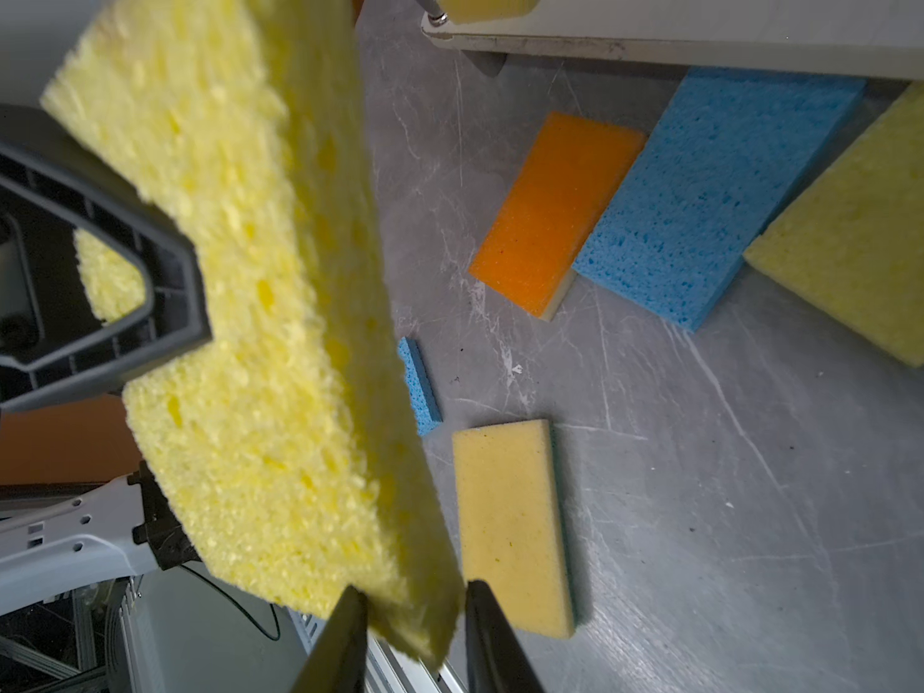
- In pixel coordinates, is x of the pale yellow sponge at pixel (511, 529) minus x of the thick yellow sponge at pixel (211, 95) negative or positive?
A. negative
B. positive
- B
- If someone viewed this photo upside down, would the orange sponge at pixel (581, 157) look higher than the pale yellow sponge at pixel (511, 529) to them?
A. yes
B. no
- B
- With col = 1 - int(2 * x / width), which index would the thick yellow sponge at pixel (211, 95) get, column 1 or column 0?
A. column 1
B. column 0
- A
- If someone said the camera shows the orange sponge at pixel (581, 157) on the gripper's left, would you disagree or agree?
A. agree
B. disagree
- B
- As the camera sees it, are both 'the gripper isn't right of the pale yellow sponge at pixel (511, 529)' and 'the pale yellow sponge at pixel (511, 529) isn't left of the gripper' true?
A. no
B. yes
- B
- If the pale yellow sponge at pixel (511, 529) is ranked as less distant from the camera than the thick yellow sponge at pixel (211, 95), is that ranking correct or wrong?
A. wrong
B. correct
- A
